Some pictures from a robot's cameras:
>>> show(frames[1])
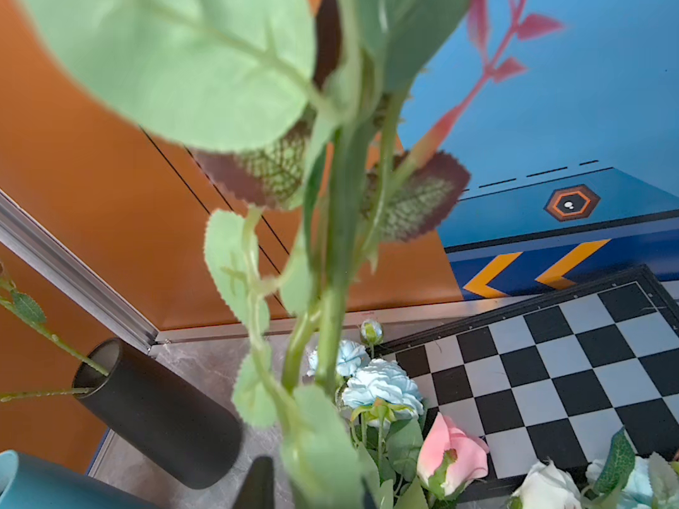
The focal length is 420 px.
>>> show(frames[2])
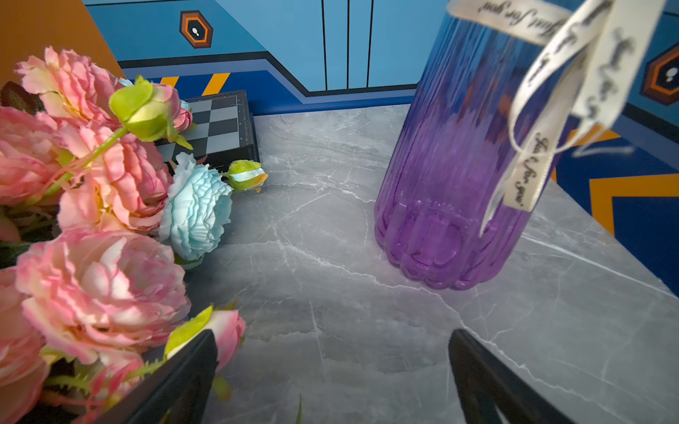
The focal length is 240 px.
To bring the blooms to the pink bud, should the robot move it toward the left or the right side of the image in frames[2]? Right.
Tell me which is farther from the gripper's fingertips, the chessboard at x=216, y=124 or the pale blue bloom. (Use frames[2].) The chessboard.
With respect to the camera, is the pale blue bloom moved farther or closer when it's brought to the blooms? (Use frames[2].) Closer.
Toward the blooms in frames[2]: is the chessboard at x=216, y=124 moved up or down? Down.
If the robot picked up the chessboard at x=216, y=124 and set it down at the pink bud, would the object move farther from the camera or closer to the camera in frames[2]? Closer.
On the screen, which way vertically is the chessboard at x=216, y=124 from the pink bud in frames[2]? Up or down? Up.
